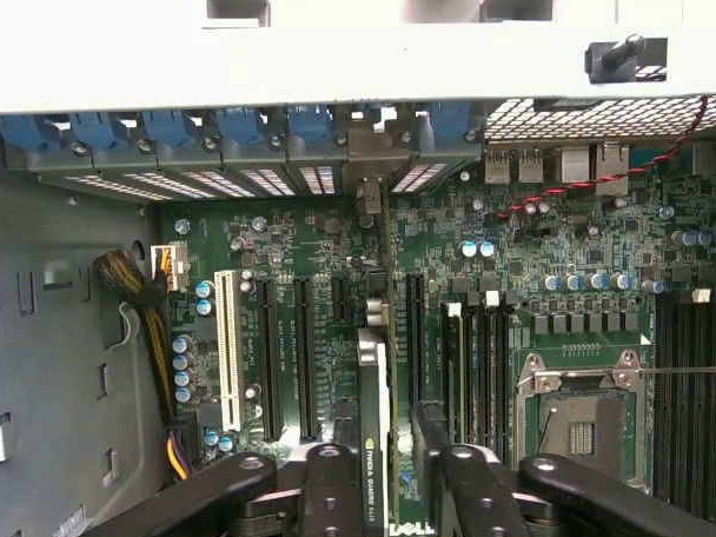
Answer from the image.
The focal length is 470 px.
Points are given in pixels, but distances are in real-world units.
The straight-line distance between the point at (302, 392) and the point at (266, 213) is 101 mm.
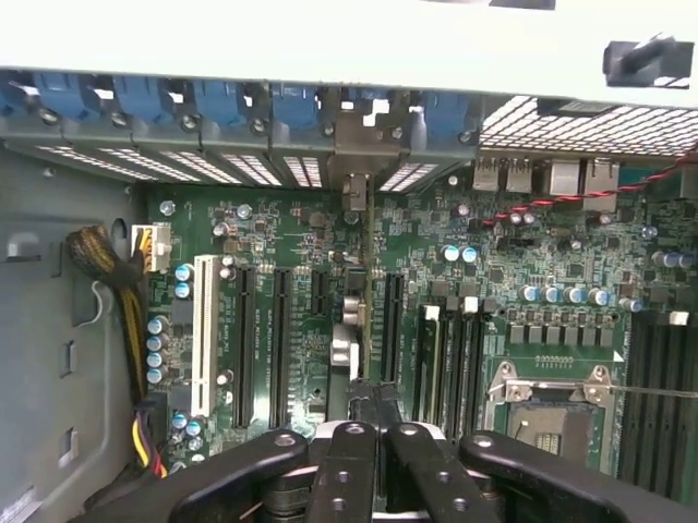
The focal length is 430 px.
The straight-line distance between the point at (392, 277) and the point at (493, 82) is 152 mm.
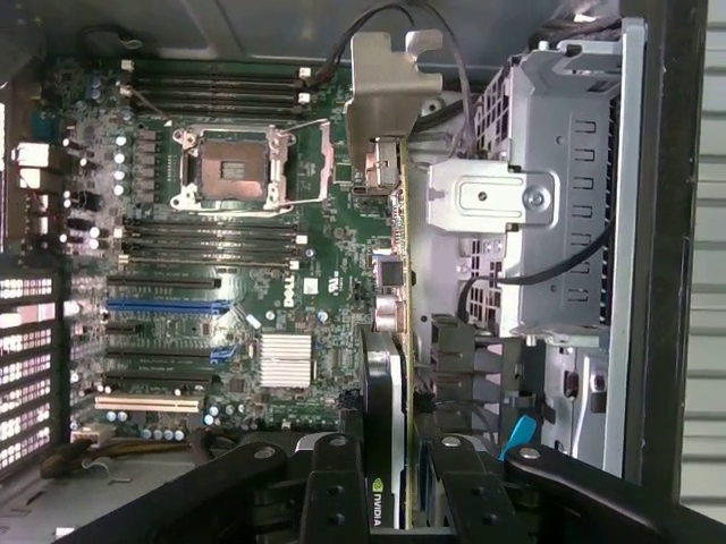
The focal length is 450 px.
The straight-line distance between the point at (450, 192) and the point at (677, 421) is 184 mm.
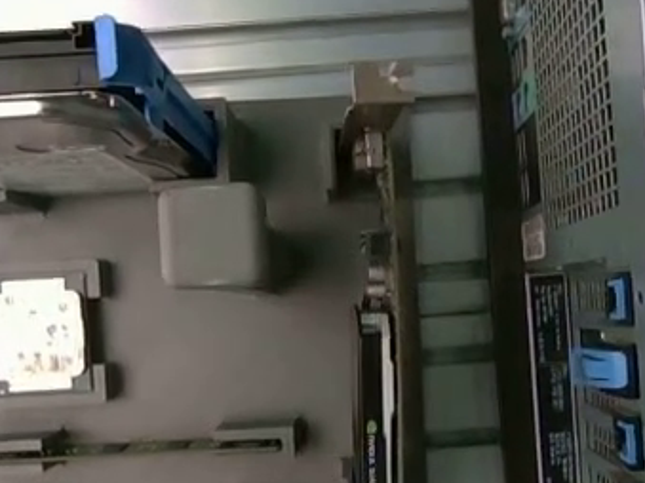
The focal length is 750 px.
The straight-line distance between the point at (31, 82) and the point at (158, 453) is 172 mm.
